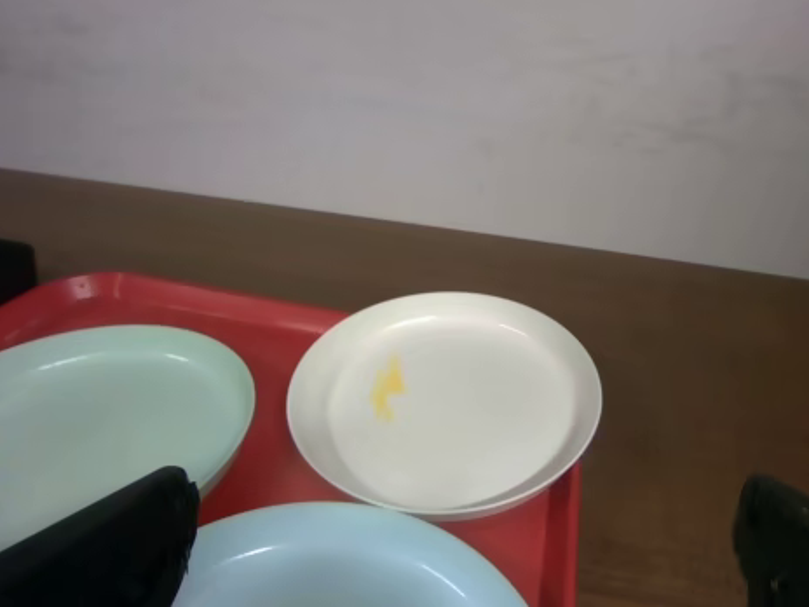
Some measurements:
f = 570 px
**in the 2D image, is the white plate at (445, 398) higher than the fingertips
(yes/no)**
Yes.

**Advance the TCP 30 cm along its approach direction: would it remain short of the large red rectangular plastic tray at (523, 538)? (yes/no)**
no

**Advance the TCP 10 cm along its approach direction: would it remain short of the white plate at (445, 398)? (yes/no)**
yes

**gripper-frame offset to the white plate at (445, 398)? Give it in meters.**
Move the gripper 0.012 m to the left, 0.139 m down and 0.225 m forward.

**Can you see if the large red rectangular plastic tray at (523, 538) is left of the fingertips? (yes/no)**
no

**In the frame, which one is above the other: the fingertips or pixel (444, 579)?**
In the frame, the fingertips are above pixel (444, 579).

